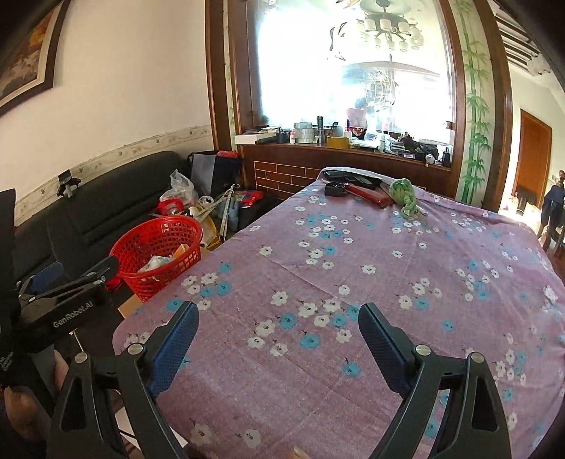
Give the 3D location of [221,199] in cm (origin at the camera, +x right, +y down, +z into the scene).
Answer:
(-33.2, -26.0, 121.7)

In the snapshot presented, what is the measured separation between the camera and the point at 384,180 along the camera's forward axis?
64.0cm

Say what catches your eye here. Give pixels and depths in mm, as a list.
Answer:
- cluttered wooden ledge (353, 141): 904 mm
- purple flowered tablecloth (353, 265): 347 mm
- green rag (406, 198): 505 mm

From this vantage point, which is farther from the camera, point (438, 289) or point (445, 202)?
point (445, 202)

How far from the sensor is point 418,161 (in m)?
0.719

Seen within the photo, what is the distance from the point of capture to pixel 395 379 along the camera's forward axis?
6.4 cm

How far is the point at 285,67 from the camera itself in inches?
40.49

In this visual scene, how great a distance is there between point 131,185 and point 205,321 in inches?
45.25

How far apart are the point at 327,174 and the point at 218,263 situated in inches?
20.49

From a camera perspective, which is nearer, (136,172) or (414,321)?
(414,321)

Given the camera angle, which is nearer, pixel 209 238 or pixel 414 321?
pixel 414 321

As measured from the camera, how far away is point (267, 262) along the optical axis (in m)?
0.367

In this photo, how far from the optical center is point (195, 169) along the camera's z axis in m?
1.188

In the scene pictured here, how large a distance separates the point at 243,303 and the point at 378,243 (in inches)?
11.05

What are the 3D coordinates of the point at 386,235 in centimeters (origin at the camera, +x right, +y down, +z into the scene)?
(22.9, -1.7, 41.8)

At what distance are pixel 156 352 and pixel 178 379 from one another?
6.92 inches

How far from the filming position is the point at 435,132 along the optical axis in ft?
2.413

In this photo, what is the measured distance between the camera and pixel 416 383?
49 mm
